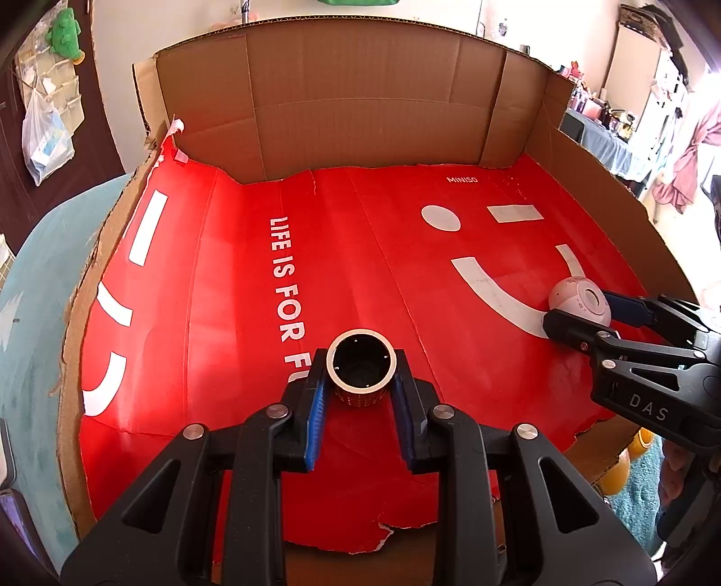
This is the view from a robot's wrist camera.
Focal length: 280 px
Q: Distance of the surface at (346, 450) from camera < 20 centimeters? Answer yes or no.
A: Yes.
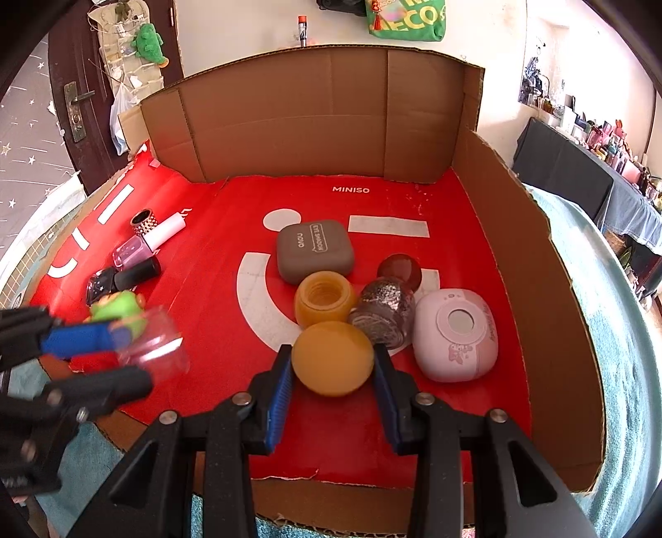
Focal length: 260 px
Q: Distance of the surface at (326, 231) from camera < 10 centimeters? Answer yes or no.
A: No.
